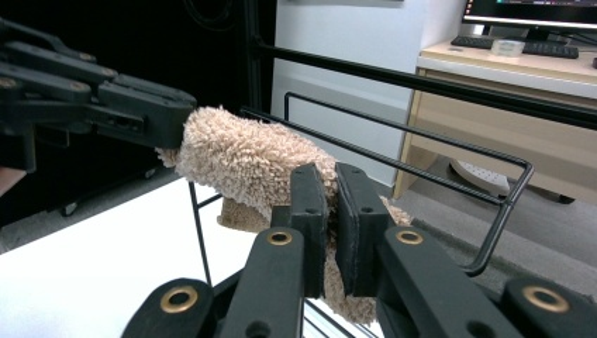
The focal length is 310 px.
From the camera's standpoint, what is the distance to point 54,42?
0.521ft

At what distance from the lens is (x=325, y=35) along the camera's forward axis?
4.735 feet

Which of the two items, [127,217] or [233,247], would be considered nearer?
[233,247]

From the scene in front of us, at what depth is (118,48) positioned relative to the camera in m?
1.180

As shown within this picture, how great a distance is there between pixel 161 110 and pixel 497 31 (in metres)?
1.751

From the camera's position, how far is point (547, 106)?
0.760 metres

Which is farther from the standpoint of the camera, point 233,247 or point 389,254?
point 233,247

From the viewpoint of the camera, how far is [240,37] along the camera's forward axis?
1.391m

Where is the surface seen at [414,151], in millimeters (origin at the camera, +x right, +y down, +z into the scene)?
(584, -87, 1530)

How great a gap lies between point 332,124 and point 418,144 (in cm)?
45.7

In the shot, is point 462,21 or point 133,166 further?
point 133,166

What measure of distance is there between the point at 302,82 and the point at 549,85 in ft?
3.533

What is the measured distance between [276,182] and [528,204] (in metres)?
1.874

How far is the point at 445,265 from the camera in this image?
0.060 m

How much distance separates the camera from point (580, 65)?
1017 millimetres

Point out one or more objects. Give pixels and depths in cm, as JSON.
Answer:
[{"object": "towel", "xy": [247, 165], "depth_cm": 13.0}]

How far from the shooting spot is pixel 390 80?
3.337 ft

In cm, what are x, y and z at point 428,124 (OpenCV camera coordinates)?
(57.7, -19.4, 134.7)
